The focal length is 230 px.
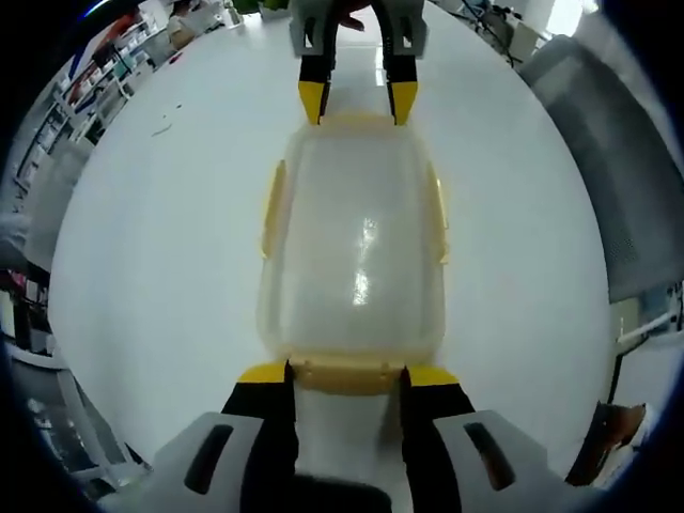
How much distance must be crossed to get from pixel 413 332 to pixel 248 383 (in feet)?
0.317

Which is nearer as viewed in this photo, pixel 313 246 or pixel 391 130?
pixel 313 246

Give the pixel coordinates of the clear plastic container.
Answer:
[357, 246]

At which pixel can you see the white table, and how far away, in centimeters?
(160, 235), 16.4 centimeters

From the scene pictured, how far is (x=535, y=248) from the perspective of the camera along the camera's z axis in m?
0.137

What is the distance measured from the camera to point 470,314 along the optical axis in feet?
0.424

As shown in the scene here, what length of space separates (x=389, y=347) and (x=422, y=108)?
217 millimetres

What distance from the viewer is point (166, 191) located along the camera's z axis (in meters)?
0.179

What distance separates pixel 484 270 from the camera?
0.136 metres

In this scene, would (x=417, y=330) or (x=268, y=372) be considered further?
(x=417, y=330)

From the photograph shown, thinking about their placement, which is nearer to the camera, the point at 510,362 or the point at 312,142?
the point at 510,362

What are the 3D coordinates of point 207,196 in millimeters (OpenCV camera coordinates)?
(-124, -55, 169)

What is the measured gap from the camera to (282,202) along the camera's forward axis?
0.159 metres

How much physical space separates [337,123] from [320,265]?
0.422 feet

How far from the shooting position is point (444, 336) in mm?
127

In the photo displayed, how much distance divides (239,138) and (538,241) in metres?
0.291

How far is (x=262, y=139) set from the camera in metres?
0.182

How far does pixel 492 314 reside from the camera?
12.8 centimetres

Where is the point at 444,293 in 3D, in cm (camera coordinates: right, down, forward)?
(6.2, 2.2, 13.5)
